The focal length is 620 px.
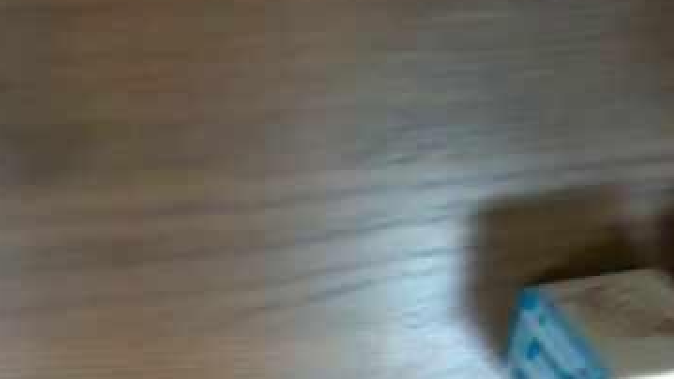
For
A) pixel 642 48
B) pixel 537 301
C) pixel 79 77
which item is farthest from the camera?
pixel 537 301

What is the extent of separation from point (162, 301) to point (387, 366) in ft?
0.194

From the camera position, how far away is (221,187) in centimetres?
11.7

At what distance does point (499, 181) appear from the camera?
0.134 meters

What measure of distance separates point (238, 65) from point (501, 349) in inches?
3.94

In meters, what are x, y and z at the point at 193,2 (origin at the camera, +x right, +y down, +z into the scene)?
(-0.023, -0.030, 0.099)

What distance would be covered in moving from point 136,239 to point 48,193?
0.019 metres

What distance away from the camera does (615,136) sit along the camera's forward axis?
0.136 metres

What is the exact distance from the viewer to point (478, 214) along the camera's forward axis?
0.450ft

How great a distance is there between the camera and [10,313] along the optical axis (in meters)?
0.117

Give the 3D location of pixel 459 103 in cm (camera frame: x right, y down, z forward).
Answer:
(2.2, -1.6, 12.2)

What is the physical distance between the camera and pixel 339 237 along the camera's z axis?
0.130 m

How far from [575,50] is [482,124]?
21 mm

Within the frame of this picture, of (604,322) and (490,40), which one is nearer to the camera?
(490,40)

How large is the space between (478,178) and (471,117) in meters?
0.014

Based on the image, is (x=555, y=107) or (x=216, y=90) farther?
(x=555, y=107)

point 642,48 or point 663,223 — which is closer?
point 642,48

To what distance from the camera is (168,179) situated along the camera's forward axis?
0.113 meters

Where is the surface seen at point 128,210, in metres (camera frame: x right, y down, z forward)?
(-0.040, 0.004, 0.114)

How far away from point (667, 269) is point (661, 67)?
55 millimetres

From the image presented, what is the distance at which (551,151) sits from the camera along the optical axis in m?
0.134

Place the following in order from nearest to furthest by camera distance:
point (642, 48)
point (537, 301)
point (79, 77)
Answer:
1. point (79, 77)
2. point (642, 48)
3. point (537, 301)

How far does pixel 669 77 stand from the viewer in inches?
5.22
